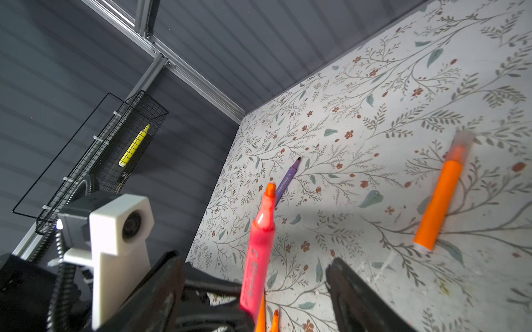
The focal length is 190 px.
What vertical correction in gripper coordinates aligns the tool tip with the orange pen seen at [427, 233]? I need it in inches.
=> The gripper's vertical error to the orange pen seen at [427, 233], expressed in its own frame, is 2.3 in down.
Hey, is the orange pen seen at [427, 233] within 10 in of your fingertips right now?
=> yes
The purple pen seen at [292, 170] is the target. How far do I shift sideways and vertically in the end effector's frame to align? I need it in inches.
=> The gripper should go 3.2 in to the right and 4.2 in down.
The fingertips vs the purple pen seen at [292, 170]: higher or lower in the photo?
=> The fingertips are lower in the photo.
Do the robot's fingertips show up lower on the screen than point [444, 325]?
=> No.
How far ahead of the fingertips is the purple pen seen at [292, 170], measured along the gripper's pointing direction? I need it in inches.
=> Estimated 11.3 in.
